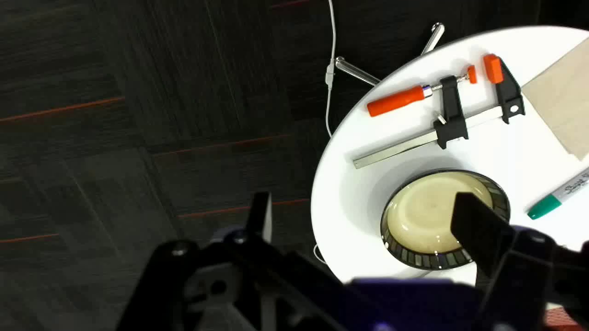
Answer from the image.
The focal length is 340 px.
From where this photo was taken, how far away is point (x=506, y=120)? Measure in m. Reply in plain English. Point (x=506, y=120) has a depth from the camera of 0.490 m.
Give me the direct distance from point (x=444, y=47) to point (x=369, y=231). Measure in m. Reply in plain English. Point (x=369, y=231) lies at a distance from point (x=444, y=47) of about 0.334 m.
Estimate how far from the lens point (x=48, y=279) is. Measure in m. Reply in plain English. From the look of it, point (x=48, y=279) is 1.878 m from the camera.
